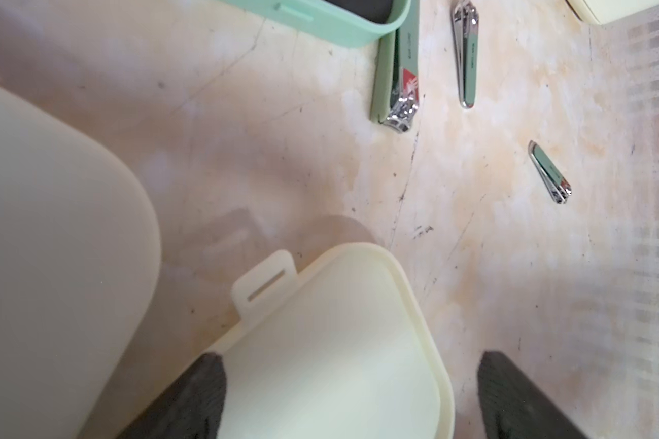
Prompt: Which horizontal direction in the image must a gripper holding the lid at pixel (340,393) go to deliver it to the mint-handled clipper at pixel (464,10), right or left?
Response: Right.

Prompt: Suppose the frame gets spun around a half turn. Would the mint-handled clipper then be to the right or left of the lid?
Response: Left.

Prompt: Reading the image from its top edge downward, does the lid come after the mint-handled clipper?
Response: Yes.

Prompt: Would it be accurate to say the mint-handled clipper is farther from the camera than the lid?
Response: Yes.

